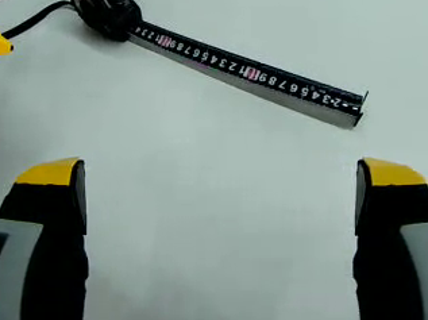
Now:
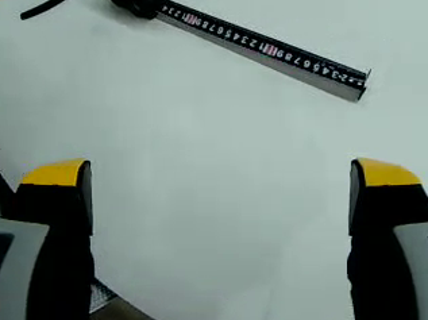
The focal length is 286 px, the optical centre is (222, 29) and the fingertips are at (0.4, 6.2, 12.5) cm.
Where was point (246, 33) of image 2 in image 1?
[224, 55]
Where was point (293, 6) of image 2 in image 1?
[278, 23]
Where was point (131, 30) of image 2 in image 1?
[104, 53]
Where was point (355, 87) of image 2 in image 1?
[351, 113]
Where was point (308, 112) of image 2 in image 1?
[297, 143]
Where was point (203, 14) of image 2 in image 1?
[177, 35]
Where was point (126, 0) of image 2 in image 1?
[96, 21]
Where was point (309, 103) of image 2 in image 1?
[300, 129]
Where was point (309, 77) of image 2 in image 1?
[298, 103]
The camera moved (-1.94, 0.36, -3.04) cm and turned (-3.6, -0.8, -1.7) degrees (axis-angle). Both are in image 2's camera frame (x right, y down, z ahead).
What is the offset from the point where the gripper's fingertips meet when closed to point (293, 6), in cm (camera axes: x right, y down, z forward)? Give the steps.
Match in image 1: (278, 23)
Lens distortion: too large to triangulate
Depth ≈ 34.0 cm
Right of the camera ≈ 8.7 cm
Down from the camera ≈ -2.9 cm
Offset = (right, down, depth) - fingertips = (8.7, -2.9, 34.0) - (0.4, 6.2, 12.5) = (8.3, -9.1, 21.5) cm
If I closed now, would that point be between the fingertips? no
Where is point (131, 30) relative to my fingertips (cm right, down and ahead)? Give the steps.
Match in image 1: (104, 53)
Lens distortion: too large to triangulate
Depth ≈ 33.5 cm
Right of the camera ≈ -11.0 cm
Down from the camera ≈ 0.1 cm
Offset = (right, down, depth) - fingertips = (-11.0, 0.1, 33.5) - (0.4, 6.2, 12.5) = (-11.4, -6.1, 21.0) cm
If I closed now, would that point be between the fingertips? no
